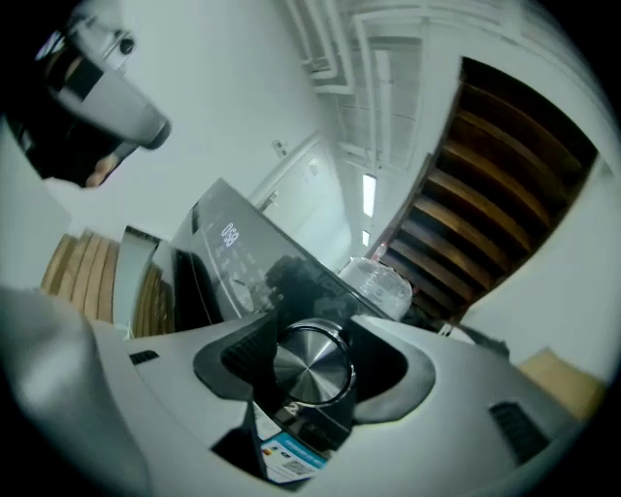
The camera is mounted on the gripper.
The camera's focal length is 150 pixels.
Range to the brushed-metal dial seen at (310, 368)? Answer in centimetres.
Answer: Depth: 7.9 centimetres.
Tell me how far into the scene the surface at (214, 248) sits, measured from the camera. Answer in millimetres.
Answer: The depth is 188 millimetres.
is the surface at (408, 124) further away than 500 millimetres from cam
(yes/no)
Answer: yes
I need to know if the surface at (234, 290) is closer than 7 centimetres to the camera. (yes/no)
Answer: no
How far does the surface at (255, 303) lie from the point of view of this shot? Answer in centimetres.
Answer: I'd estimate 12.8 centimetres.
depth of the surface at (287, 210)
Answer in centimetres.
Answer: The camera is 204.0 centimetres from the surface at (287, 210).
